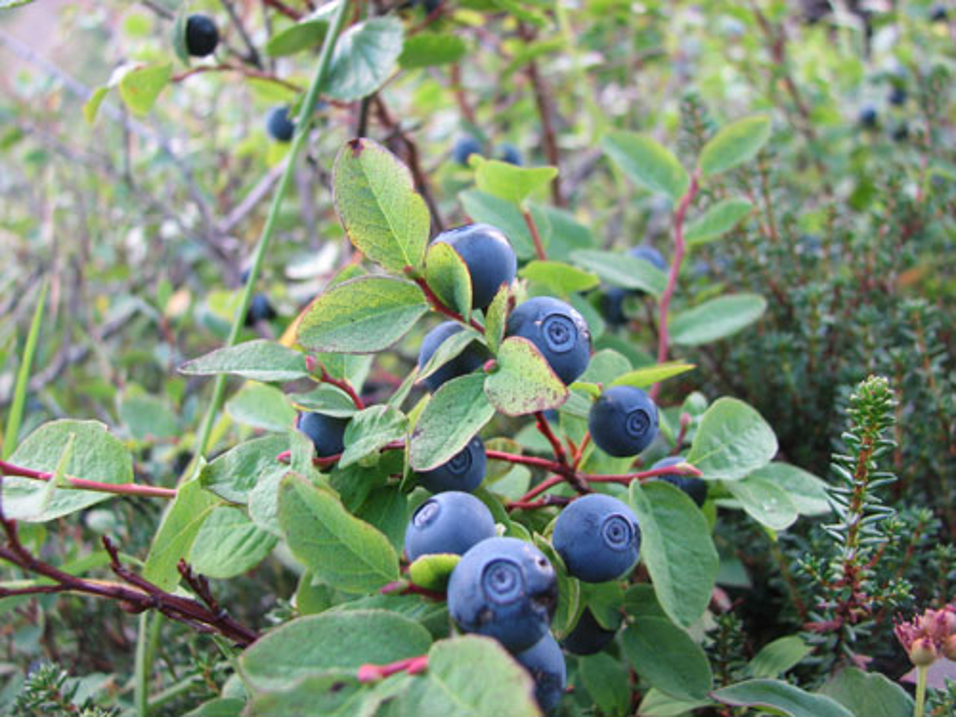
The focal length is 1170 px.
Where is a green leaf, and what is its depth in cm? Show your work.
Pixel: (331, 647)
Edges: (239, 664), (425, 630)
Size in pixels = sqrt((425 - 239)^2 + (664 - 630)^2) = 189 px
True size ≈ 1.3 cm
Depth = focal length * true size / size in pixels = 1170 * 1.3 / 189 = 8.0 cm
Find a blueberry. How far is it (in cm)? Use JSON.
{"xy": [503, 591], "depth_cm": 8.3}
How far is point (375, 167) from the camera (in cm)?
9.7
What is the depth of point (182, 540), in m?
0.103
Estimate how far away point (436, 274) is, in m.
0.098
